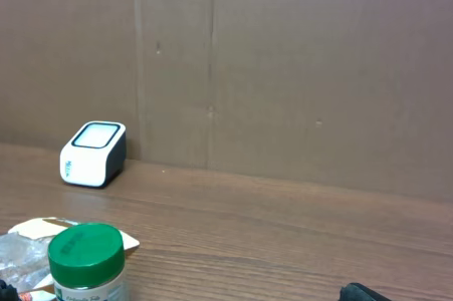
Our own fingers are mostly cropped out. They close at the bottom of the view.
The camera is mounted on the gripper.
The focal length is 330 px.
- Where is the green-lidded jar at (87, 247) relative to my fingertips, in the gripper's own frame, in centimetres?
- Left: 8.6 centimetres, down: 10.3 centimetres, forward: 16.4 centimetres.
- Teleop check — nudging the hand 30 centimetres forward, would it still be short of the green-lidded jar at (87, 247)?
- No.
